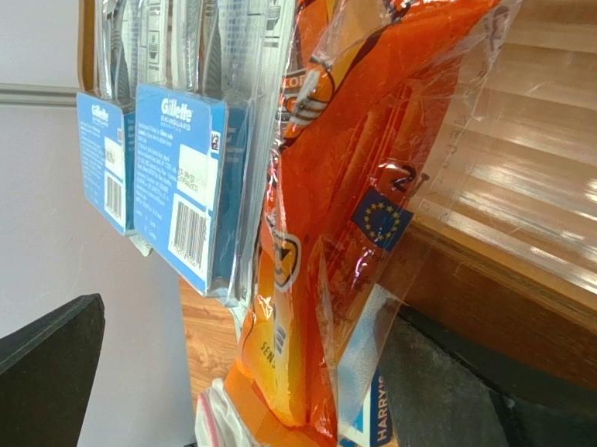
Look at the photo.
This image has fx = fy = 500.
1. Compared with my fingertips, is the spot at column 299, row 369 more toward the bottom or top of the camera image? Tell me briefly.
The spot at column 299, row 369 is nearer the bottom of the camera image than the fingertips.
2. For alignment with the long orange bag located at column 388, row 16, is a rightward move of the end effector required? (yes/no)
yes
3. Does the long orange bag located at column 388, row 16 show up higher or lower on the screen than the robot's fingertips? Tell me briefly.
The long orange bag located at column 388, row 16 is higher in the picture.
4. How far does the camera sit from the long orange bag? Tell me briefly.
Roughly 9.1 cm from the viewpoint.
